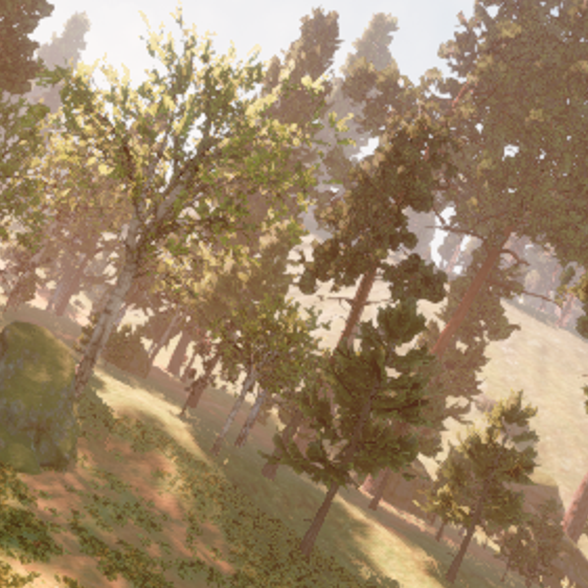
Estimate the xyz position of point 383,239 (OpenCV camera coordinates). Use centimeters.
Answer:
(512, -338, 3895)

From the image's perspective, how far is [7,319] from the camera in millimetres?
48501

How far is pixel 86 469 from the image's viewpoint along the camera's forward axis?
32.4m

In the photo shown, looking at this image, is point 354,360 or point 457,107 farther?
point 457,107

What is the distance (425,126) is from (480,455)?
67.5 feet

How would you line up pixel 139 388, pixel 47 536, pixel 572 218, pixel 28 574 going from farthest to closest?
pixel 572 218 → pixel 139 388 → pixel 47 536 → pixel 28 574

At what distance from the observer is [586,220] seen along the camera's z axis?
55.7 metres

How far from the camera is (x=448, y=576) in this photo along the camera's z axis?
4184 centimetres

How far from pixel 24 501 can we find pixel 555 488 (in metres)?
57.6

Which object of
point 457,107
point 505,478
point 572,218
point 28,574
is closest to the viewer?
point 28,574

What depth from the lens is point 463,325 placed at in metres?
62.6

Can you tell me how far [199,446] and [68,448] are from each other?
9963mm

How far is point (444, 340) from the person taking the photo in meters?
59.0

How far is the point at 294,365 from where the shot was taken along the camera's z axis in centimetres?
3842

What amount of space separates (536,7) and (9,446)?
186 feet

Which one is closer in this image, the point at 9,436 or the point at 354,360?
the point at 9,436

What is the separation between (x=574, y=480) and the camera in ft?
255

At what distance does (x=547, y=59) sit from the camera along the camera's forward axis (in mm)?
56107

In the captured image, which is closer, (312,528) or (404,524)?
(312,528)

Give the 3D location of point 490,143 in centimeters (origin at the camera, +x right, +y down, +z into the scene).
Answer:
(1751, -1382, 5978)

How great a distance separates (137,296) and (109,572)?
121 feet

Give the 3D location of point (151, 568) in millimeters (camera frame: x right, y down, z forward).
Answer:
(-5654, 10489, 27536)

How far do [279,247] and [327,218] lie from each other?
32.6ft
